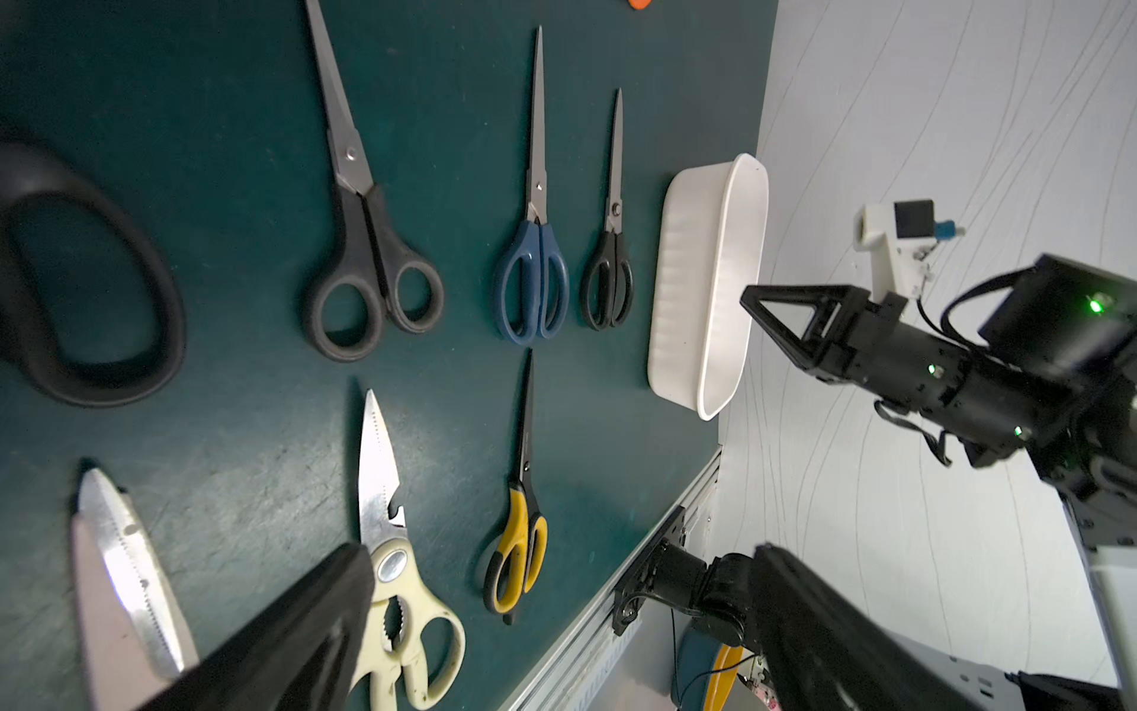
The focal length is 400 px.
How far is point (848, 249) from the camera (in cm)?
60.9
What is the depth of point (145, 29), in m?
0.111
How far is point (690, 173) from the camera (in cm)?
37.1
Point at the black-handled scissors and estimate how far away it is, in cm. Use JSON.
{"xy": [144, 368], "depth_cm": 12.1}
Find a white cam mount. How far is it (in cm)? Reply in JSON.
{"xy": [902, 233], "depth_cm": 31.1}
